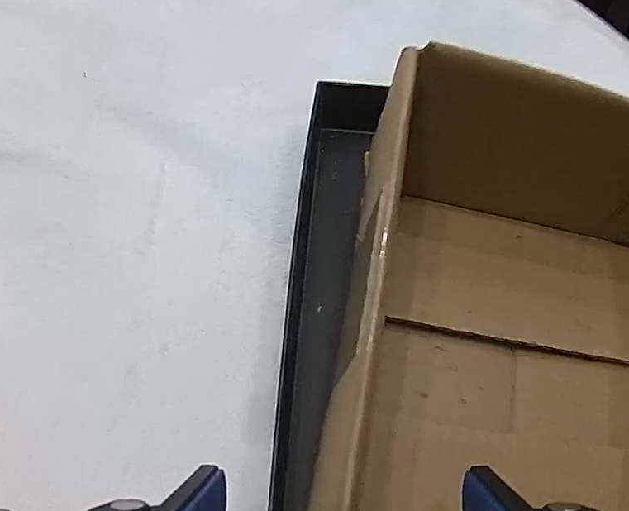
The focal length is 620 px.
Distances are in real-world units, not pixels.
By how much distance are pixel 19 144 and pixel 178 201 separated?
10.9 cm

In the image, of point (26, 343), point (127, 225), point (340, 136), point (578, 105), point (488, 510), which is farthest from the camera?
point (340, 136)

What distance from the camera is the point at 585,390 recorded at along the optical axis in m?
0.249

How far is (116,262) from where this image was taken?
27.9cm

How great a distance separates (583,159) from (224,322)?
172mm

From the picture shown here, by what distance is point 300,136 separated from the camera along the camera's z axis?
323mm

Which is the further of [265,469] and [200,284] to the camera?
[200,284]

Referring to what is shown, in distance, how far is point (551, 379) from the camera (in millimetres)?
251

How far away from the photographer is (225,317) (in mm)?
266

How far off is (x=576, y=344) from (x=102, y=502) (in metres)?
0.215

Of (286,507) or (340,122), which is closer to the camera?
(286,507)

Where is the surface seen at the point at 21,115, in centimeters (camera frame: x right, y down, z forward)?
(-17.3, -8.7, 33.0)

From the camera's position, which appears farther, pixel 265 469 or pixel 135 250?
pixel 135 250

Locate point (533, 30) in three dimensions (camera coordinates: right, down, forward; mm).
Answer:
(147, -158, 384)

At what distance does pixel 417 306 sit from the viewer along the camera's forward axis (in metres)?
0.263

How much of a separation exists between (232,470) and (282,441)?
0.98 inches

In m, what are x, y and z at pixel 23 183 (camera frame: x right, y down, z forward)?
(-0.156, -0.042, 0.303)

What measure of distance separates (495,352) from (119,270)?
17.4 cm

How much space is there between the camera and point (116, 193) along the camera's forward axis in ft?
0.982

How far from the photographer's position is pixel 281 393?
22.7 centimetres

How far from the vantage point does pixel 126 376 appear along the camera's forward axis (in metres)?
0.250

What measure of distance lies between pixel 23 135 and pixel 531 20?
0.335 m

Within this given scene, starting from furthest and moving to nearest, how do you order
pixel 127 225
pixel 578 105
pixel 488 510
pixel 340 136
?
pixel 340 136, pixel 127 225, pixel 578 105, pixel 488 510
